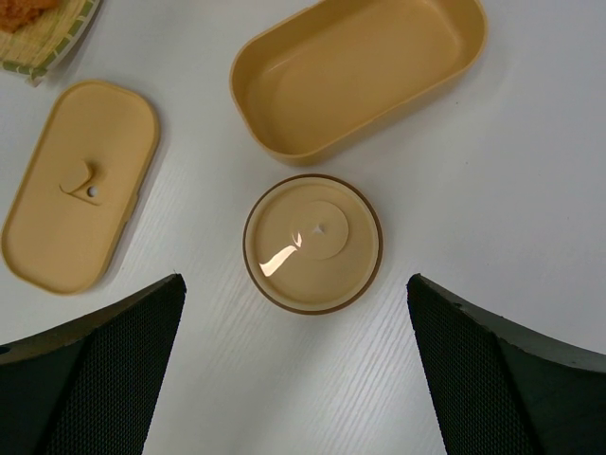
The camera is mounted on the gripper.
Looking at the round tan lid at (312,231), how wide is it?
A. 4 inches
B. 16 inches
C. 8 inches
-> A
